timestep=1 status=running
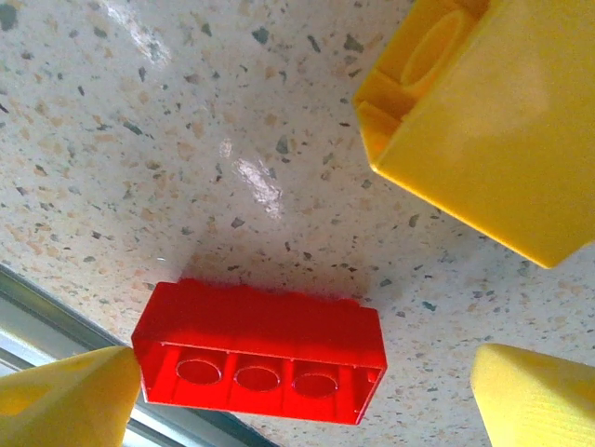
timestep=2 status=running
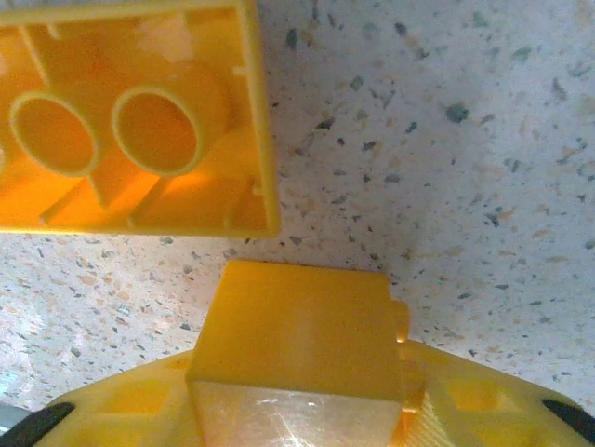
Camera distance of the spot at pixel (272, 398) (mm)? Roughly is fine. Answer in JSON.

{"estimate_mm": 65}

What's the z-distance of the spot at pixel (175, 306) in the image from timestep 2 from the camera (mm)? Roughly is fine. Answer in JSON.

{"estimate_mm": 104}

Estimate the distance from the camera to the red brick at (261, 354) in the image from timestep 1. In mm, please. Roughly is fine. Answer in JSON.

{"estimate_mm": 88}

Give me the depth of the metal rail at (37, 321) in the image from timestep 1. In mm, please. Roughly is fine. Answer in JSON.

{"estimate_mm": 124}

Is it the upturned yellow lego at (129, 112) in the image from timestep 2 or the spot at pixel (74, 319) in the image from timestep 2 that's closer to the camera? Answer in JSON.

{"estimate": "upturned yellow lego at (129, 112) in the image from timestep 2"}

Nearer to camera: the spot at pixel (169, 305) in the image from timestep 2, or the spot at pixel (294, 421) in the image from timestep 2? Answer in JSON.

{"estimate": "spot at pixel (294, 421) in the image from timestep 2"}

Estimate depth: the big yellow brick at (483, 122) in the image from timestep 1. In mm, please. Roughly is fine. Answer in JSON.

{"estimate_mm": 47}

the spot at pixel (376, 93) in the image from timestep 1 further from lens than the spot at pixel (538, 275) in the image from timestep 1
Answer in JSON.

{"estimate": false}

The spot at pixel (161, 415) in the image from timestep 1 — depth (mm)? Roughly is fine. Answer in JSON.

{"estimate_mm": 159}

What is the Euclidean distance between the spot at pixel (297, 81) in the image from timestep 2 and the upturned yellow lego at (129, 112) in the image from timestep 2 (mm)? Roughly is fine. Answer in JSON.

{"estimate_mm": 29}

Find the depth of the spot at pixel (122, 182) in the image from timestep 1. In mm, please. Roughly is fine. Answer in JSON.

{"estimate_mm": 90}

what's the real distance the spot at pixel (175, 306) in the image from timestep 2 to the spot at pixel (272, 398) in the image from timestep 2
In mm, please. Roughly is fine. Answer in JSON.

{"estimate_mm": 50}

